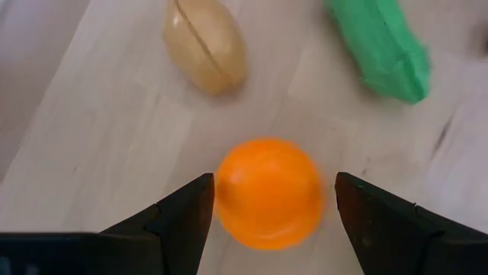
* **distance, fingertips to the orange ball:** 1 centimeter
